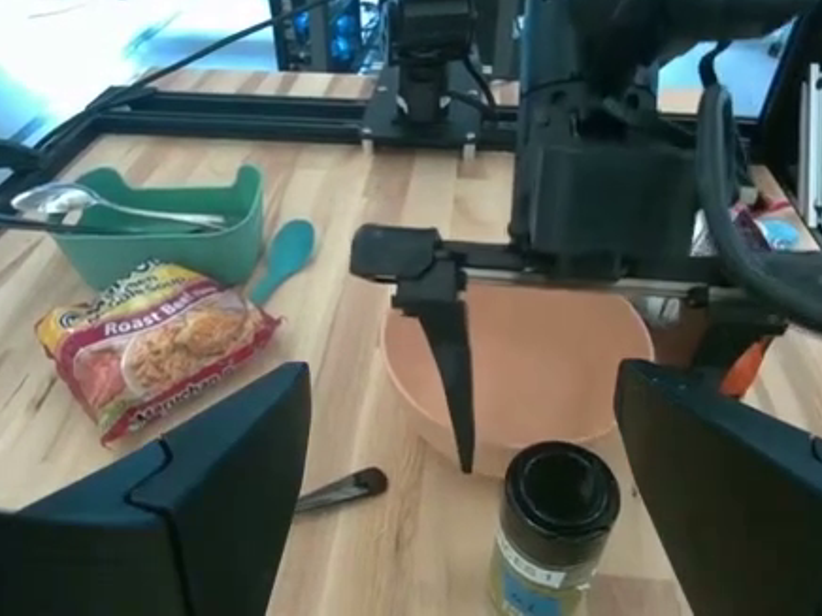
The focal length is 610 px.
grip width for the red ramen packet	115 mm
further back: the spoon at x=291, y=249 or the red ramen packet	The spoon
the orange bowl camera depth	396 mm
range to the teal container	455 mm
